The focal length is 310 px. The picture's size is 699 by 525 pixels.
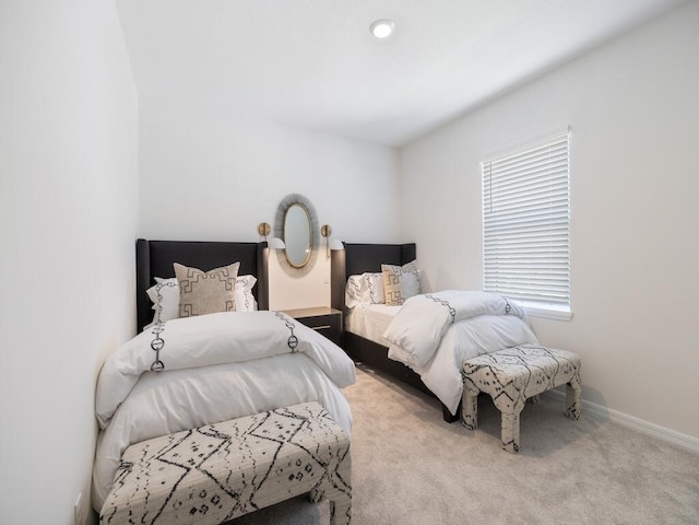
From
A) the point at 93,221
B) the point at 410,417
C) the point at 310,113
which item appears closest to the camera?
the point at 93,221

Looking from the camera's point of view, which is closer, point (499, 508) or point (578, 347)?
point (499, 508)

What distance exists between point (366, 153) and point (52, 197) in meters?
3.60

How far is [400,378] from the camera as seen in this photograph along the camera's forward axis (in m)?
2.79

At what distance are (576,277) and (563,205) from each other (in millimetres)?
603

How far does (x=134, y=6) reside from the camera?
1874mm

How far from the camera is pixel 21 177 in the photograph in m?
0.75

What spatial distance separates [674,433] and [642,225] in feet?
4.40

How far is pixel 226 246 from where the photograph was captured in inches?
122

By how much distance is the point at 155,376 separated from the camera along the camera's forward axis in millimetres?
1358

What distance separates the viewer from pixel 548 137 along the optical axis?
2646 mm

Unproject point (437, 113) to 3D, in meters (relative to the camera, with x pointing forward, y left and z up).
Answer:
(3.33, -0.94, 1.59)

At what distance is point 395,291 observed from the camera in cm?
351

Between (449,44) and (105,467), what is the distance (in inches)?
119

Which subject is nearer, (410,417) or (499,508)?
(499,508)

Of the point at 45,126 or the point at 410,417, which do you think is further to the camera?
the point at 410,417

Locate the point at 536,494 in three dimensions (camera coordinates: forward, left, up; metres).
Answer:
(1.52, -0.91, -1.13)

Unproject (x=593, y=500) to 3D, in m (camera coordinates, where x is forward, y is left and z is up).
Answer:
(1.49, -1.16, -1.13)

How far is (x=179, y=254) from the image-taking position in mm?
2881

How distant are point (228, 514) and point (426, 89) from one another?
321cm

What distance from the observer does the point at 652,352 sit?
82.5 inches

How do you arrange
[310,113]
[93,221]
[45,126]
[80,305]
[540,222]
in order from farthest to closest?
[310,113] > [540,222] > [93,221] > [80,305] > [45,126]

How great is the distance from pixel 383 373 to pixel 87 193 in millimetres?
2815
